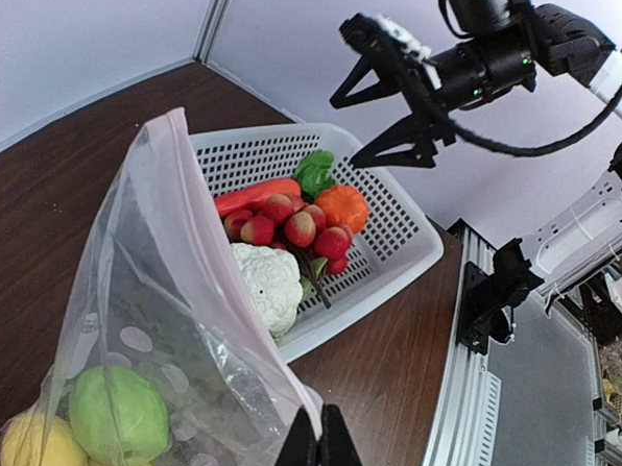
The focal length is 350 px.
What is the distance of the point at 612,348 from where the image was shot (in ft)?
3.205

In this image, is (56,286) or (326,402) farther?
(326,402)

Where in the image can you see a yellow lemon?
(34, 451)

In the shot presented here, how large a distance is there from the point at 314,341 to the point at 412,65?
9.92 inches

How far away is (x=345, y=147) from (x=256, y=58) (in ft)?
1.128

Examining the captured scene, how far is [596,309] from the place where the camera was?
3.287ft

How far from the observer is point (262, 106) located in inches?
26.42

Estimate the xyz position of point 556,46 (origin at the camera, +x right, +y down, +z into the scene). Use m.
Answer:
(0.206, -0.159, 0.217)

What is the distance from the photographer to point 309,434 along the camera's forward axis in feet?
0.243

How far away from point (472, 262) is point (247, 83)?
0.618 metres

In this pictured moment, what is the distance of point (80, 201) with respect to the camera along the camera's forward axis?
1.233 ft

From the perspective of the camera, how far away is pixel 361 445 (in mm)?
346

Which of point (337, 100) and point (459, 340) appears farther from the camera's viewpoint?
point (459, 340)

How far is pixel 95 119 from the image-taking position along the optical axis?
18.25 inches

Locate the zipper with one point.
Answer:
(228, 250)

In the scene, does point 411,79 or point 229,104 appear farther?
point 229,104

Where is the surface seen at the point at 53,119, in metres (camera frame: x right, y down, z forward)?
(-0.401, -0.178, 0.427)

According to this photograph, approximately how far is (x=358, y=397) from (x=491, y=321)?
0.325 meters

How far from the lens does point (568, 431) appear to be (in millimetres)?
493
